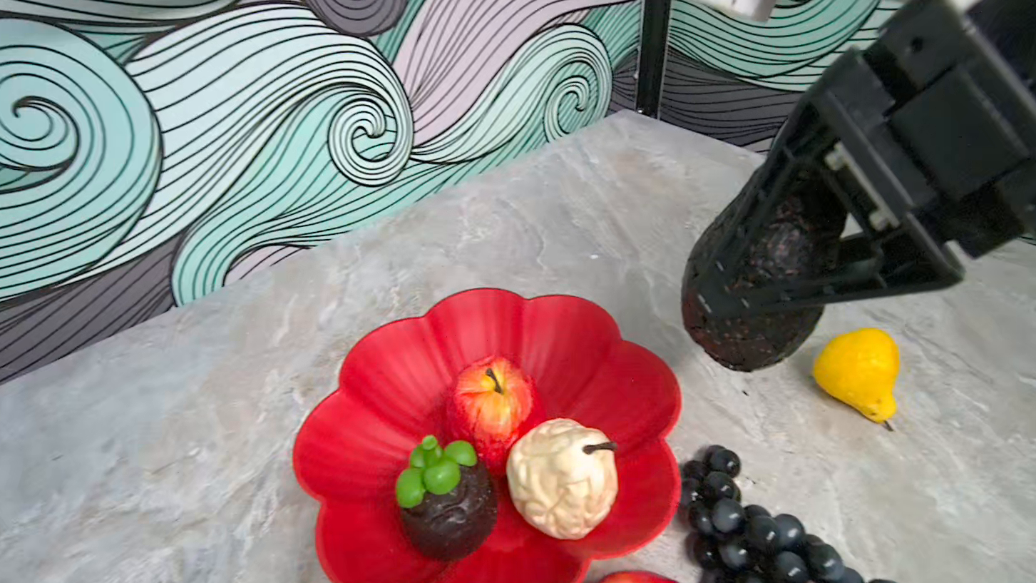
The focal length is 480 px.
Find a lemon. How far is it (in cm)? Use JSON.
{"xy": [855, 372], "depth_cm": 33.3}
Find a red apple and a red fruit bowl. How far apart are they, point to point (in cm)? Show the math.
Red apple: pixel (494, 398), depth ≈ 30.2 cm
Red fruit bowl: pixel (604, 384), depth ≈ 36.5 cm
Offset in the image plane ≈ 8.1 cm
Depth offset = 36.5 - 30.2 = 6.3 cm
Total distance = √(offset in the image plane² + depth offset²) = √(8.1² + 6.3²) = 10.3 cm
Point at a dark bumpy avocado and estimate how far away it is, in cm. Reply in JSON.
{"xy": [793, 250], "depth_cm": 16.7}
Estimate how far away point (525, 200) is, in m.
0.615
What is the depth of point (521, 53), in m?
0.660
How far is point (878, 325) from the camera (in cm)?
41.4
